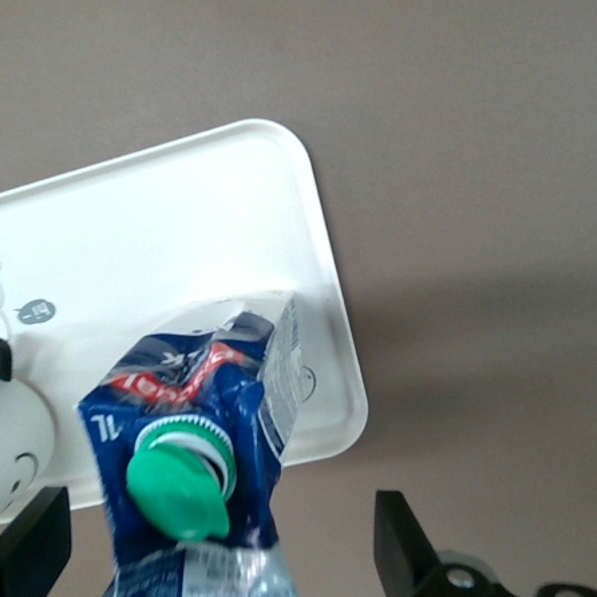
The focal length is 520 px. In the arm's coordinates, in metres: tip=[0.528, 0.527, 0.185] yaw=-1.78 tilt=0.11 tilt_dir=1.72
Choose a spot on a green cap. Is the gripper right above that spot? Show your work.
Green cap: at (182, 463)
Going straight down, the gripper lands at: (227, 503)
Gap right in the image ≈ -0.009 m
Gap up in the image ≈ 0.023 m
Image right, in the arm's axes = (cos(yaw), sin(yaw)) = (cos(-1.78), sin(-1.78)) = (-0.208, -0.978)
Image up, in the arm's axes = (-sin(yaw), cos(yaw)) = (0.978, -0.208)
Move = gap right · image right + gap up · image up = -0.009 · (-0.208, -0.978) + 0.023 · (0.978, -0.208) = (0.024, 0.004) m
Target = tip + move = (0.528, 0.527) + (0.024, 0.004) = (0.552, 0.531) m
Distance to move = √(0.024² + 0.004²) = 0.024 m
Lined up (within 0.02 m)? 0.024 ≥ 0.02, so no
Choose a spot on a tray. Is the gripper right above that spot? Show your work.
Tray: at (66, 265)
Going straight down, the gripper lands at: (227, 503)
Gap right in the image ≈ -0.138 m
Gap up in the image ≈ 0.065 m
Image right, in the arm's axes = (cos(yaw), sin(yaw)) = (cos(-1.78), sin(-1.78)) = (-0.208, -0.978)
Image up, in the arm's axes = (-sin(yaw), cos(yaw)) = (0.978, -0.208)
Move = gap right · image right + gap up · image up = -0.138 · (-0.208, -0.978) + 0.065 · (0.978, -0.208) = (0.092, 0.121) m
Target = tip + move = (0.528, 0.527) + (0.092, 0.121) = (0.620, 0.648) m
Distance to move = √(0.092² + 0.121²) = 0.152 m
Lined up (within 0.02 m)? 0.152 ≥ 0.02, so no
